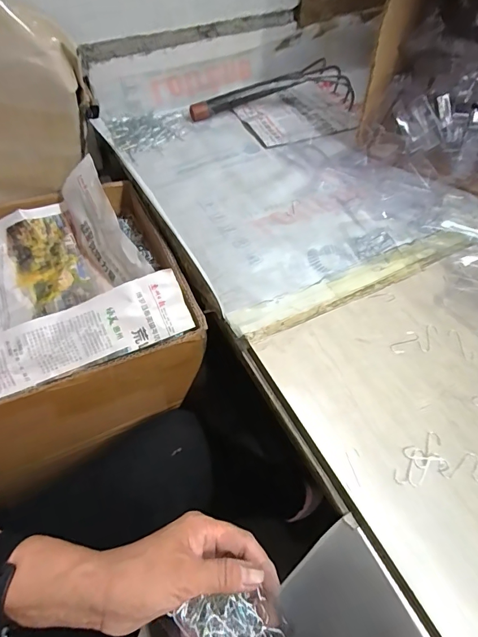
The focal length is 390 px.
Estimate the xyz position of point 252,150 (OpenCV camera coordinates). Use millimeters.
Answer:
(22, -275, 642)

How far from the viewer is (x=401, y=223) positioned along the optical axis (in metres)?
0.556

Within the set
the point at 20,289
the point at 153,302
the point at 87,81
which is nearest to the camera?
the point at 153,302

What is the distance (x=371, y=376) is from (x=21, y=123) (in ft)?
1.732

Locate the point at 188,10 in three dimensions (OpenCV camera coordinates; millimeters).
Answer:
(-81, -492, 628)

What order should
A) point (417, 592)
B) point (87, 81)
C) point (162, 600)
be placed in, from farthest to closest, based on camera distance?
point (87, 81) > point (417, 592) > point (162, 600)

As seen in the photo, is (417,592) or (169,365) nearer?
(417,592)

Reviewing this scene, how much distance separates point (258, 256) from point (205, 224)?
0.313ft

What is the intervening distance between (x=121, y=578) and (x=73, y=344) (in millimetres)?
233

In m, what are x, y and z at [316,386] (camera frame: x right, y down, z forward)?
(0.080, 0.070, 0.401)

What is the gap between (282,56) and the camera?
28.97 inches

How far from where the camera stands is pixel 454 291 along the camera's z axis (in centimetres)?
48.3

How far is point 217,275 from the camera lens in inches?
18.82

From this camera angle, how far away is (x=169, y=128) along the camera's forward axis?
67.0cm

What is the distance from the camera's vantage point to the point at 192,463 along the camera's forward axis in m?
0.519

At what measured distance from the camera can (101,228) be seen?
20.16 inches

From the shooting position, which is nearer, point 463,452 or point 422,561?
point 422,561

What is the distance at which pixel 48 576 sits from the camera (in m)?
0.263

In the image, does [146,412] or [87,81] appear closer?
[146,412]

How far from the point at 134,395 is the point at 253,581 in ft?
0.862

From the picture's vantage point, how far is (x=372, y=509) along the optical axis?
0.330 metres

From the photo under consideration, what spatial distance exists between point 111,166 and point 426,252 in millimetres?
578

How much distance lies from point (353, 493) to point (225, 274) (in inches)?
10.84
